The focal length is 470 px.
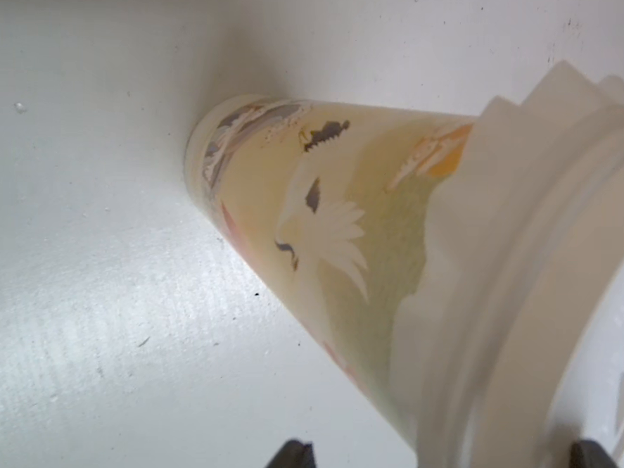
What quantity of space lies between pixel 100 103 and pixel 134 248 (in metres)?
0.05

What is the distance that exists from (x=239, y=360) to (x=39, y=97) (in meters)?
0.14

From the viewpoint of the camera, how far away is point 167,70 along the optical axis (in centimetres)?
19.7

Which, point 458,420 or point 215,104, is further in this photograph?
point 215,104

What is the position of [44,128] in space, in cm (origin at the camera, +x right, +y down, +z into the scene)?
(-8.5, -3.4, 18.6)

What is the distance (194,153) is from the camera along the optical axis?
0.20 meters

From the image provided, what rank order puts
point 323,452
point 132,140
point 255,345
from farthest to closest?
point 323,452 > point 255,345 > point 132,140

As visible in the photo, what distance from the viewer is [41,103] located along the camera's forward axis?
18.4 cm

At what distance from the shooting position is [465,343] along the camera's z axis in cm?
8.3

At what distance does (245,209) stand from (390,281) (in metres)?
0.07

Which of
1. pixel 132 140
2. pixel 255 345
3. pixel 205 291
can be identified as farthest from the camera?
pixel 255 345

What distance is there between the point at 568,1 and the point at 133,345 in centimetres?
33.7

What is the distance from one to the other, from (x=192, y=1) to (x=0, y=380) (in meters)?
0.14

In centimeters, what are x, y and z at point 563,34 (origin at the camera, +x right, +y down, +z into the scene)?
(18.7, -14.0, 31.1)

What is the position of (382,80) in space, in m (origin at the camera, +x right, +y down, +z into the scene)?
(0.038, -0.076, 0.245)

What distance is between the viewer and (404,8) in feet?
0.78

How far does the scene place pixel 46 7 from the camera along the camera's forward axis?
6.90 inches

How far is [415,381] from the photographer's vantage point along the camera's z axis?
0.09m

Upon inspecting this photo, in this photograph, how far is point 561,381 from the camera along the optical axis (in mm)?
75

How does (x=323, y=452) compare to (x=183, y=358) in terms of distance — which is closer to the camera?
(x=183, y=358)

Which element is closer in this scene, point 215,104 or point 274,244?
point 274,244

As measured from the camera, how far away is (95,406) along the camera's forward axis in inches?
8.95

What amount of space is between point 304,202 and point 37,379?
0.14 metres
